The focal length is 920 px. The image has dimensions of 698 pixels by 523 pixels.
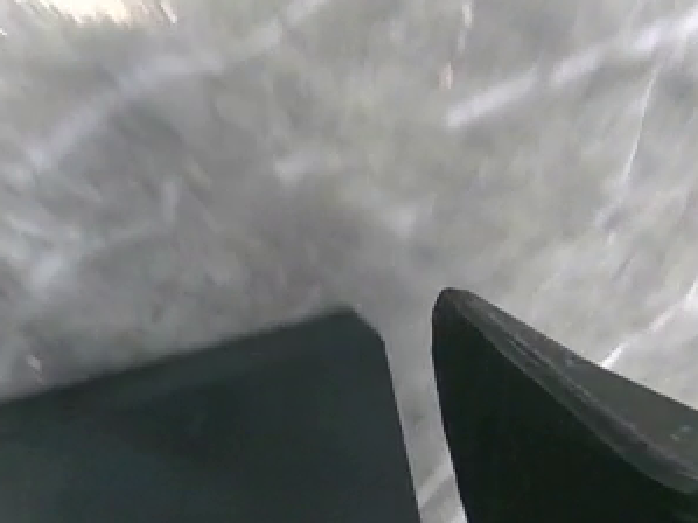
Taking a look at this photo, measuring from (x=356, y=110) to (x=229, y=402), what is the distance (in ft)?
0.245

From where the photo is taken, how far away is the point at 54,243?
0.206 metres

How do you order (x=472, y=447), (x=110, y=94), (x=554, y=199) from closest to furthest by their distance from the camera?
(x=472, y=447), (x=110, y=94), (x=554, y=199)

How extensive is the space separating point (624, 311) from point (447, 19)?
90 mm

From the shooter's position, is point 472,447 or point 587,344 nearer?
point 472,447

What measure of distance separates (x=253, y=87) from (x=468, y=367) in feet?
0.337

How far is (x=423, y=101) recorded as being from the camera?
22.4 cm

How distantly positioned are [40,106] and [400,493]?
12.2cm

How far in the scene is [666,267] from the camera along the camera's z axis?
25.3 centimetres

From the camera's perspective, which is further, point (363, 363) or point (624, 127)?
point (624, 127)

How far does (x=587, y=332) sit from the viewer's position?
0.822ft

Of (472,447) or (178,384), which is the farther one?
(178,384)

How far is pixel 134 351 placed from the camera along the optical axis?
0.710 feet

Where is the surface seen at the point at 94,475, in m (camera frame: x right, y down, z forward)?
(-0.056, 0.047, 0.200)

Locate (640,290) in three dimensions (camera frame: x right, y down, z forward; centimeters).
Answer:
(7.5, 0.7, 25.2)

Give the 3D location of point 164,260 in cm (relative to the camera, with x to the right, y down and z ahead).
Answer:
(-4.4, 0.0, 21.4)

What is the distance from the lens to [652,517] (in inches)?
3.24

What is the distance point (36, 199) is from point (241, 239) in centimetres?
4.9

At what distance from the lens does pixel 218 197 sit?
0.215 m

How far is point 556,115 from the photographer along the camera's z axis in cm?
23.5

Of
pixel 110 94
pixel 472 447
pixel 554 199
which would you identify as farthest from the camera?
pixel 554 199

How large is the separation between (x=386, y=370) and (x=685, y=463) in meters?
0.133

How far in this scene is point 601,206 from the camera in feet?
0.800
